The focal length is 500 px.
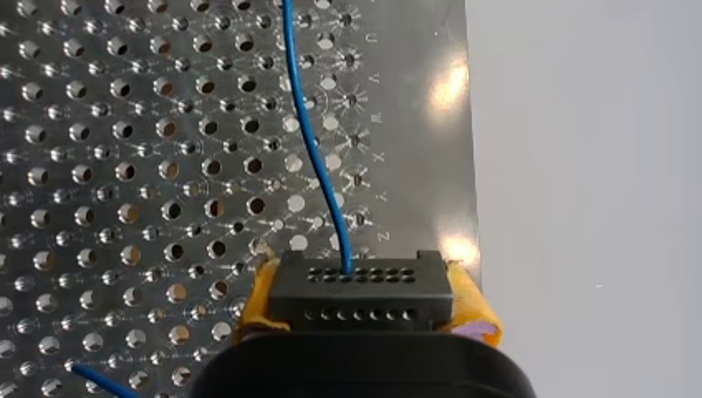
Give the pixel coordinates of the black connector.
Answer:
(361, 291)

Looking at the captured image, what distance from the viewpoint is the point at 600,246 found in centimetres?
27.0

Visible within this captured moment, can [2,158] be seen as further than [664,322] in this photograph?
No

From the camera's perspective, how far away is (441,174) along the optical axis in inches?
10.10

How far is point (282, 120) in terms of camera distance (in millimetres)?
249

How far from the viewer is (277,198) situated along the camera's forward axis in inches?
9.77

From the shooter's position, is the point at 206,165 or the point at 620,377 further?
the point at 620,377

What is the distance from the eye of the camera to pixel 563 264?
26.7 centimetres

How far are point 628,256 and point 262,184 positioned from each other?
0.20 m

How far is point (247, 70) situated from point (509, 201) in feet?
0.49

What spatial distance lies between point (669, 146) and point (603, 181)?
44mm

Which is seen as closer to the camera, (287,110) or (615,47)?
(287,110)

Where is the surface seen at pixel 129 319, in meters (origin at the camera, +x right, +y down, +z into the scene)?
(-0.108, 0.051, 0.241)

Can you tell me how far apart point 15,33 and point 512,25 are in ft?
0.81

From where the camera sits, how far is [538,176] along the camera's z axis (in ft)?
0.87

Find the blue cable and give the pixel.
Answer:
[320, 156]

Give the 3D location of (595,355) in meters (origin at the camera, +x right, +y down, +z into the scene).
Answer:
(0.130, 0.077, 0.270)

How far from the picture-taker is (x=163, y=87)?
0.24 metres

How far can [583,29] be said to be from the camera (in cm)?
26.8
